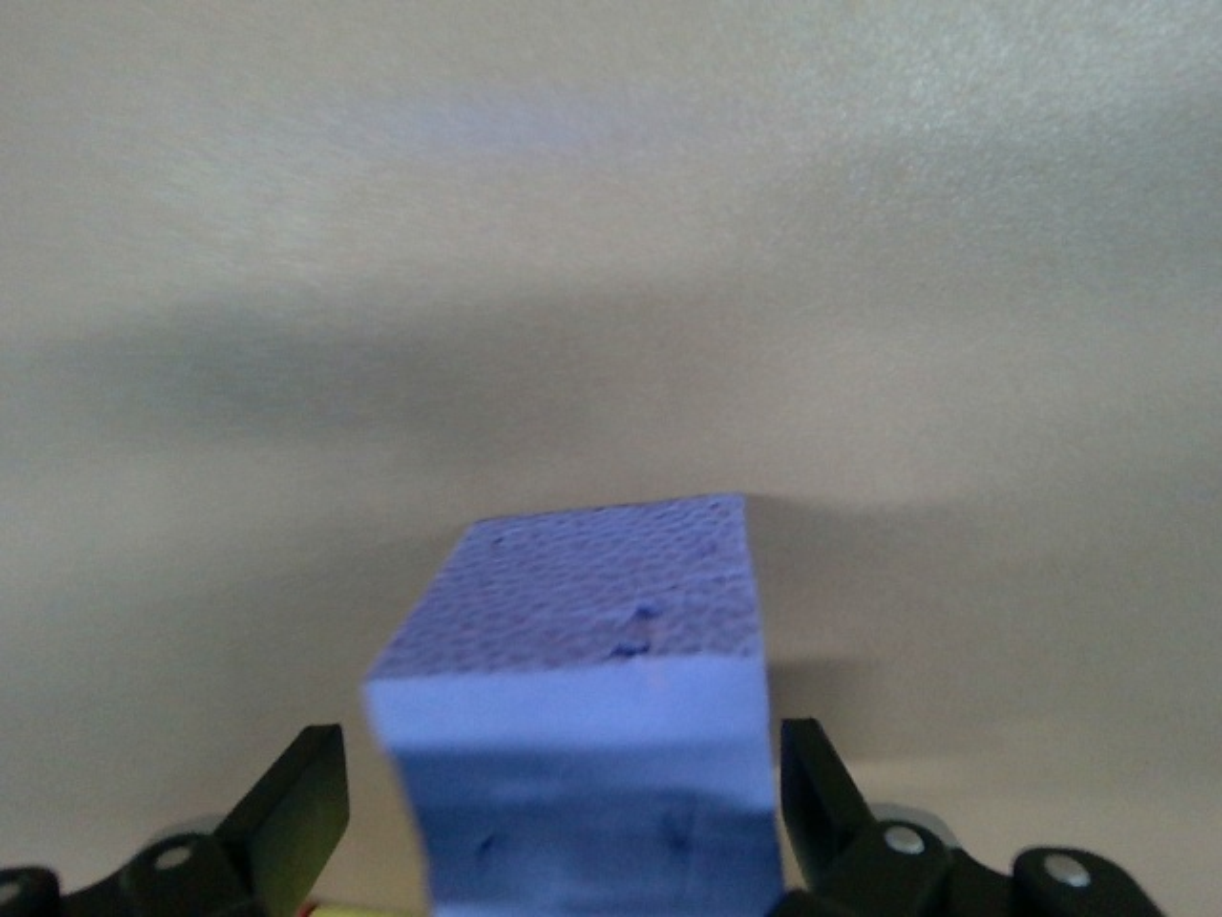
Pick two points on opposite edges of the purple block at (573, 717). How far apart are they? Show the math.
True size ≈ 6.0 cm
Endpoints: (379, 734), (765, 701)
Size in pixels = √((765 − 379)² + (734 − 701)²) = 387 px
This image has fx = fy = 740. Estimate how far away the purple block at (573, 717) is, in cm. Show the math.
Distance = focal length × true size ÷ size in pixels = 740 × 6.0 ÷ 387 = 11.5 cm
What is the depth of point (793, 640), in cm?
16.4
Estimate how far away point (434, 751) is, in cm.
11.5
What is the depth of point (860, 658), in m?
0.16
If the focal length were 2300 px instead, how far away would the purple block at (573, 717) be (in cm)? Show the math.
Distance = focal length × true size ÷ size in pixels = 2300 × 6.0 ÷ 387 = 35.7 cm
